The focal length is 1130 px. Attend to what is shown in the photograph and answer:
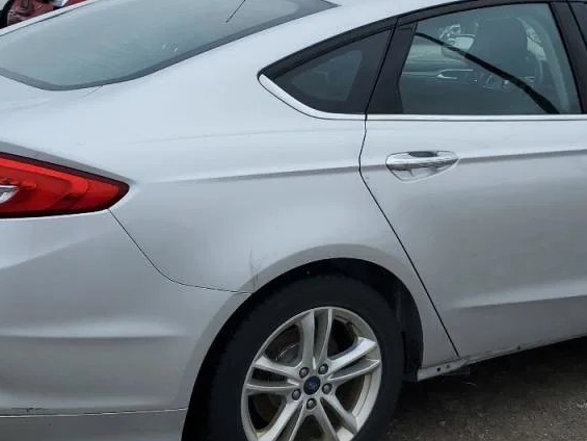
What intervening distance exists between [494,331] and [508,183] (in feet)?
1.68

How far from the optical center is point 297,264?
316 centimetres

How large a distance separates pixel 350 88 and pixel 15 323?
1.23m

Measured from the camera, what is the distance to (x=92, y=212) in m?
2.90

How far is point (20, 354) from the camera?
2.91 m

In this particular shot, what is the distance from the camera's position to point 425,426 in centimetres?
400

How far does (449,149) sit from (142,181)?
105cm

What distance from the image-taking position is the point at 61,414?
300 cm

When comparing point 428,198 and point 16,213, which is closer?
point 16,213

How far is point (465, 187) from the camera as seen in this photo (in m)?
3.52

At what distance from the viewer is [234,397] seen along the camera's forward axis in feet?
10.4

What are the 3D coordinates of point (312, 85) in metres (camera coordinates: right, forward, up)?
(0.06, 3.38, 0.40)

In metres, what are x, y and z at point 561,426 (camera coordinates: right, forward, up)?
(0.97, 4.02, -0.74)

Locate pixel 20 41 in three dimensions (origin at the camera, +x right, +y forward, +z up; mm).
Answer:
(-973, 4074, 640)

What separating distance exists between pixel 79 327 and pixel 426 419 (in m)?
1.60

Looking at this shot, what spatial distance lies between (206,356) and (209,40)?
3.29ft

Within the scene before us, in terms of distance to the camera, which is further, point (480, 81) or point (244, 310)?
point (480, 81)

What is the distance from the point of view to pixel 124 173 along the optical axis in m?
2.94

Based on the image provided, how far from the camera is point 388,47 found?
139 inches

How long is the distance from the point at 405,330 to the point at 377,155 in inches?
23.5

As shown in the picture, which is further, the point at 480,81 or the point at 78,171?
the point at 480,81
